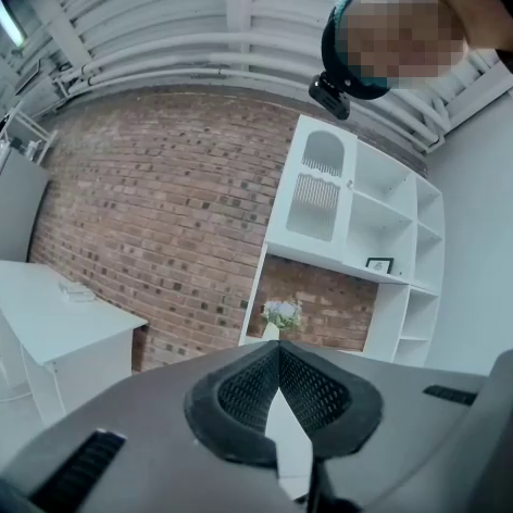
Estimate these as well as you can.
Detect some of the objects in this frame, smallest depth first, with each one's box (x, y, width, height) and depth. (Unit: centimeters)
white cabinet: [263, 116, 182, 250]; 61.1 cm
flower bouquet: [262, 301, 40, 28]; 63.7 cm
white vase: [262, 322, 17, 18]; 65.4 cm

